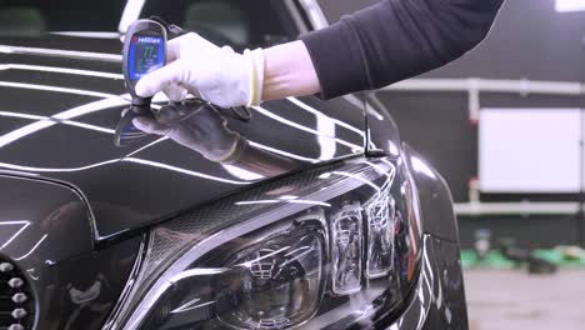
(1) Tell me the distance from the camera to the white glove. Tell me briefly.
Solution: Roughly 1.20 meters from the viewpoint.
(2) How wide is the black rubber gauge housing seen at (143,54), so I know how far to open the claw? Tell me briefly.
Solution: I'd put it at 0.05 meters.
(3) Please estimate the real-world length of the black rubber gauge housing seen at (143,54), taking its longest visible dimension. Tell me briefly.
Solution: It's about 0.10 meters long.
(4) How far is the white glove seen at (208,74) to the black rubber gauge housing seen at (143,54)? Tell me briefly.
Solution: roughly 0.10 meters
(5) What's the distance from my viewpoint to the black rubber gauge housing seen at (143,54)? Tell me briefly.
Solution: Looks like 1.25 meters.
